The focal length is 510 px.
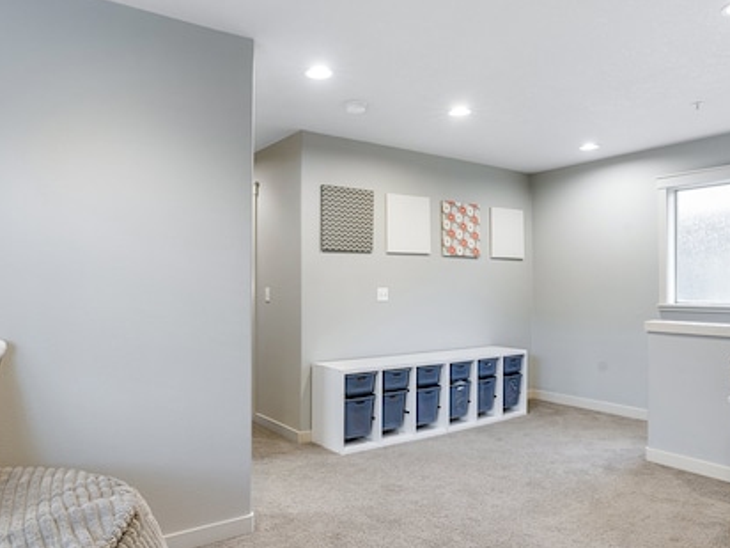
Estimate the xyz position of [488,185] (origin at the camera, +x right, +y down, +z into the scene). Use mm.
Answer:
(1297, -944, 5619)

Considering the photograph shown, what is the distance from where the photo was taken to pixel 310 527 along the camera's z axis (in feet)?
8.66

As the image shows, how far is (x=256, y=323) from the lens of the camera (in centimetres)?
480

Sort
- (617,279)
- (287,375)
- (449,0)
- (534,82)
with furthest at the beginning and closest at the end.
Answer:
(617,279), (287,375), (534,82), (449,0)

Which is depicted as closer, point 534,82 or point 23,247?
point 23,247

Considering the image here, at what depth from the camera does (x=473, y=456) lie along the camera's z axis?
12.7 ft

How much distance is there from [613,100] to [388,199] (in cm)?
190

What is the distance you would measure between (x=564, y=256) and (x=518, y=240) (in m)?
0.50

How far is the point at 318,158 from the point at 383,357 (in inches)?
73.2

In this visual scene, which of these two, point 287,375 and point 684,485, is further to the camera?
point 287,375

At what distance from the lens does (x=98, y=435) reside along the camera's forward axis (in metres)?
2.13

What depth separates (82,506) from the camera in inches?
57.7

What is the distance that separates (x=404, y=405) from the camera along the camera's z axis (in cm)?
429

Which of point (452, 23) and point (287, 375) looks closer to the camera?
point (452, 23)

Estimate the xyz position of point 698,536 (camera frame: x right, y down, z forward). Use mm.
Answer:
(1679, 1332, 2696)

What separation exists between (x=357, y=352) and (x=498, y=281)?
78.9 inches

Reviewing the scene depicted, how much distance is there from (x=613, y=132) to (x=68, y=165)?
4129 millimetres

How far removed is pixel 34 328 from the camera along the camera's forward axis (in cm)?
201

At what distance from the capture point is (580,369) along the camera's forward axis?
216 inches

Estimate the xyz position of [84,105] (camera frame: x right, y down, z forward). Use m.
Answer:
(-1.23, -0.74, 2.16)

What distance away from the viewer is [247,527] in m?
2.53

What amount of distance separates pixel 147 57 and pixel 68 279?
108 cm

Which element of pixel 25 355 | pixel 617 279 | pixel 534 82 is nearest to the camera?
pixel 25 355
